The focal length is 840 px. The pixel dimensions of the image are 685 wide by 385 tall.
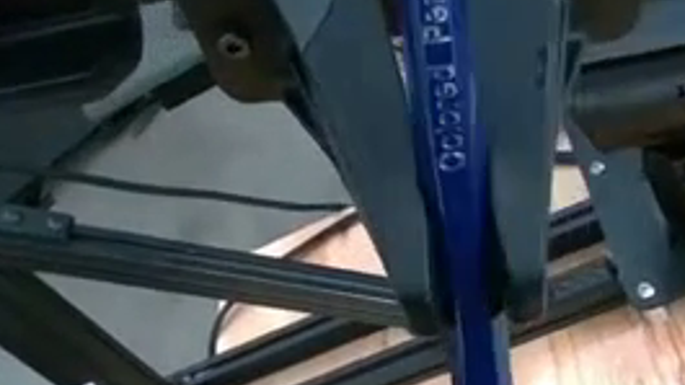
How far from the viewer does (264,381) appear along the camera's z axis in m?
0.572

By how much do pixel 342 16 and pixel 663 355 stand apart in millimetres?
382

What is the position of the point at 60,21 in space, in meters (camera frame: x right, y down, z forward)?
(-0.047, -0.028, 0.151)

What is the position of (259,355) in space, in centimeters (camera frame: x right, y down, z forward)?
(-5.6, 11.3, 57.6)

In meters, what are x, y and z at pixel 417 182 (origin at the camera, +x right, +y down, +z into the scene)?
(0.009, -0.001, 0.104)

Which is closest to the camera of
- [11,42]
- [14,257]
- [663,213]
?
[11,42]

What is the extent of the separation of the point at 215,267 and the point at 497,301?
36.3cm

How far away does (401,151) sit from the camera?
107mm

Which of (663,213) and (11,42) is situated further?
(663,213)

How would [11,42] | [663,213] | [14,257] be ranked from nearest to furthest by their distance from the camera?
[11,42] < [14,257] < [663,213]

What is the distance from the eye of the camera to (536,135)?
0.103 meters

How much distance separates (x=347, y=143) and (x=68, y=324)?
1.338ft

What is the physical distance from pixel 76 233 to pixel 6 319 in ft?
0.221

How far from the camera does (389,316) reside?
472mm

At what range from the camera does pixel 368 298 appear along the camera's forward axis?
1.526 feet

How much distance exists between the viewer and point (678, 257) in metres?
0.446

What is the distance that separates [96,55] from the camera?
0.151 metres

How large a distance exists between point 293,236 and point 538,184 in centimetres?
58.3

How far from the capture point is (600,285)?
0.469m

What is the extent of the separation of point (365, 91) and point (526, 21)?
2.2cm

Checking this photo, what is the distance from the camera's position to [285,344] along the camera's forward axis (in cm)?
57.2

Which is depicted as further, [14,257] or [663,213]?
[663,213]

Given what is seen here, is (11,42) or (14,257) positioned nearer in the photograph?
(11,42)
